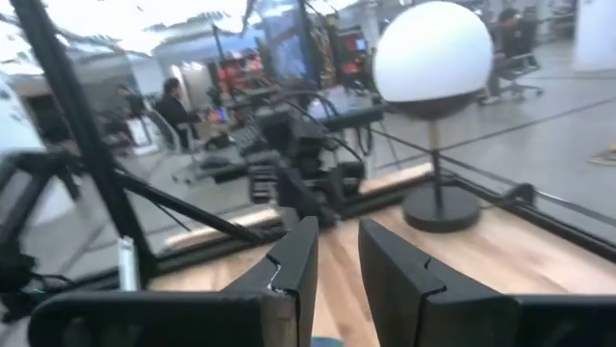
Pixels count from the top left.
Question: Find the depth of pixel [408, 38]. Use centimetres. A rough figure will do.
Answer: 52 centimetres

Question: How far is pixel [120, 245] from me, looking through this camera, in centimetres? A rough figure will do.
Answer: 61 centimetres

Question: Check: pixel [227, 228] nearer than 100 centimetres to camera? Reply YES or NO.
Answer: YES

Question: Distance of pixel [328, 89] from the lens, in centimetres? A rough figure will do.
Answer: 127 centimetres

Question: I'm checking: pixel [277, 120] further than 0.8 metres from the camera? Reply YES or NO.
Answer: NO

